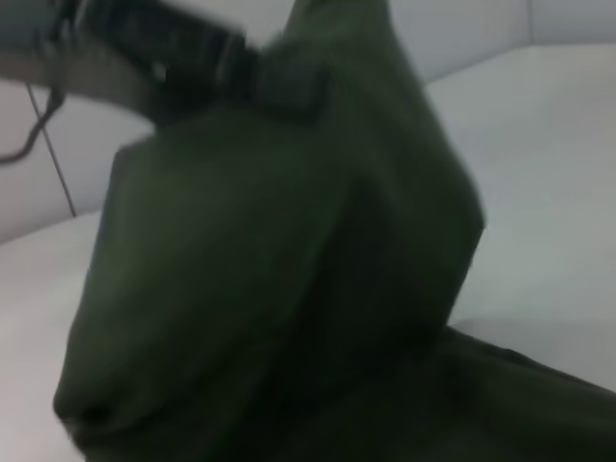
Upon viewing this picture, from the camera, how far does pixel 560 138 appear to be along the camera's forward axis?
2.325ft

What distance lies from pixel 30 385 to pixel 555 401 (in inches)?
12.43

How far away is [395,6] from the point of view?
1.02 meters

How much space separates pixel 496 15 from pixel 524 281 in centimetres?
79.0

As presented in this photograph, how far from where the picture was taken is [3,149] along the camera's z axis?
0.76 metres

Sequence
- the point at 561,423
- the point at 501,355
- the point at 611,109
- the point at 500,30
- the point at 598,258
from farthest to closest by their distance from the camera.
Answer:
the point at 500,30 > the point at 611,109 > the point at 598,258 > the point at 501,355 > the point at 561,423

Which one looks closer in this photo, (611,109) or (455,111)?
(611,109)

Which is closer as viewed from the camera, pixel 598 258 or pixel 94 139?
pixel 598 258

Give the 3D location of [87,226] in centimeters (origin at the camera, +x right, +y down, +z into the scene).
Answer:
(-22.9, -0.5, 76.4)

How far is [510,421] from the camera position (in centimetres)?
31.7

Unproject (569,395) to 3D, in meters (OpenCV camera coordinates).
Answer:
(0.118, 0.074, 0.324)

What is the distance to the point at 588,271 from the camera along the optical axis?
1.456ft

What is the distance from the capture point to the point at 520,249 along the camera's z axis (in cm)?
49.3

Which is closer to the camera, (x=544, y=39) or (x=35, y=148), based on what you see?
(x=35, y=148)

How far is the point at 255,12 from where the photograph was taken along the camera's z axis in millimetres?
901

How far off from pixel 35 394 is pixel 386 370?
0.722ft

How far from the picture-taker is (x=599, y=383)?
0.34 m

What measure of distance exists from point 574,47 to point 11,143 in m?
0.79

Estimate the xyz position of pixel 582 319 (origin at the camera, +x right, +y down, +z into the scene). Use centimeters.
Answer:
(15.0, 4.8, 39.4)

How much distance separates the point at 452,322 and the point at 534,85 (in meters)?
0.59

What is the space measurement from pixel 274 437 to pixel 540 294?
7.38 inches

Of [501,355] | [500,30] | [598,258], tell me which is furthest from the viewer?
[500,30]

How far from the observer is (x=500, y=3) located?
1131mm
